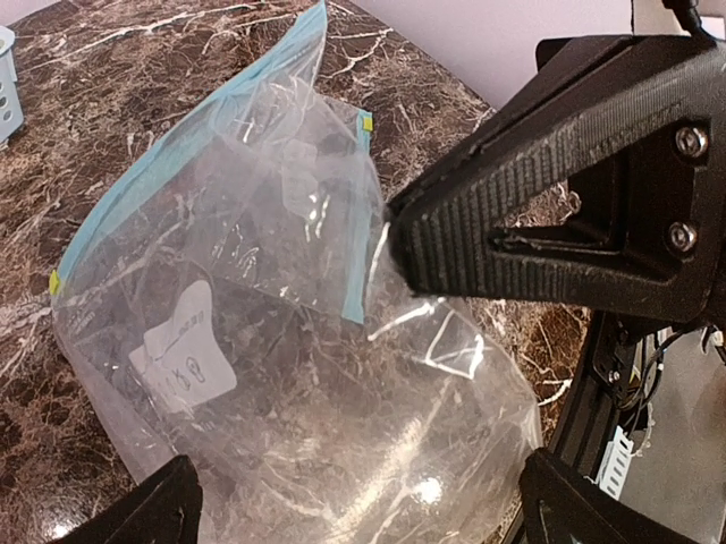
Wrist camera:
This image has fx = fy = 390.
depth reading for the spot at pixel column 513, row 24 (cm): 42.2
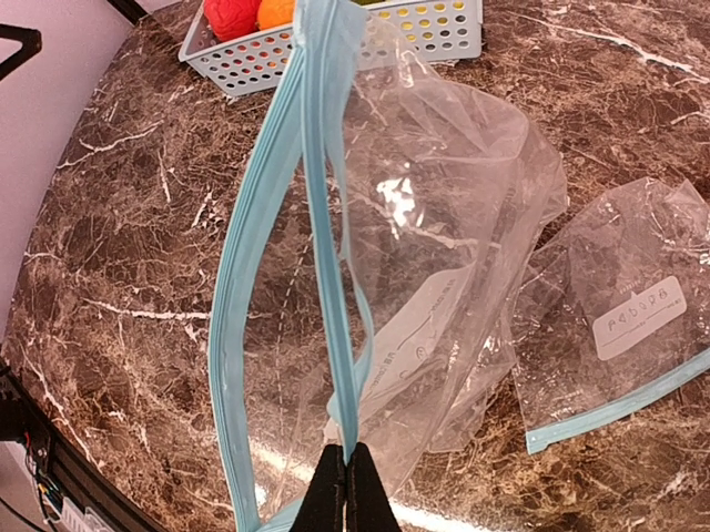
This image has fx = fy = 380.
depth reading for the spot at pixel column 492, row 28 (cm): 30.1
